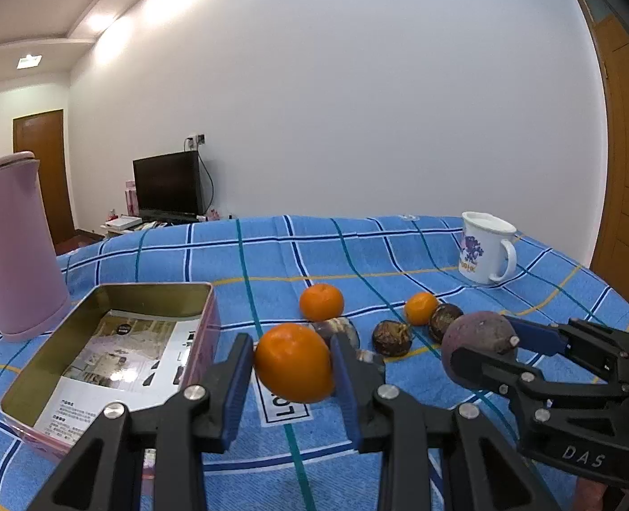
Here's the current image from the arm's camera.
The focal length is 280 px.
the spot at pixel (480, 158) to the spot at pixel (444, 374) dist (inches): 48
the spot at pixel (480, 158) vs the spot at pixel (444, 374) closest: spot at pixel (444, 374)
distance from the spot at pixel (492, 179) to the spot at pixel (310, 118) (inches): 38
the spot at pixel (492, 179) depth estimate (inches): 42
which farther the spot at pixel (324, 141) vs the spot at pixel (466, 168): spot at pixel (324, 141)
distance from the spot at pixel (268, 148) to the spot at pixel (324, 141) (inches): 14
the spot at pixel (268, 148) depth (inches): 58
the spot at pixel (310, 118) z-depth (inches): 53
